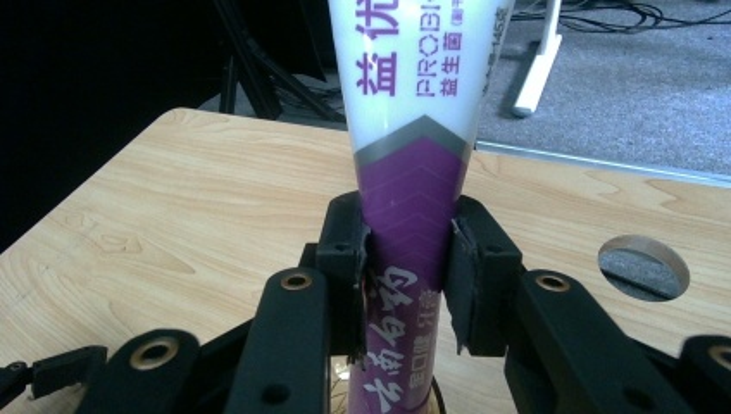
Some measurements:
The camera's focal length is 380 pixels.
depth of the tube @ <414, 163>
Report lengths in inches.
approx. 3 in
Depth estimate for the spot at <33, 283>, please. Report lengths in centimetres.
approx. 34 cm
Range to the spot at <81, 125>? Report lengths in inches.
approx. 36 in
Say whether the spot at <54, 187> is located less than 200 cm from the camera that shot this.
yes
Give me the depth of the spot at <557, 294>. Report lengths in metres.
approx. 0.07 m
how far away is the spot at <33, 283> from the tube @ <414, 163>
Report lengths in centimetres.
approx. 42 cm
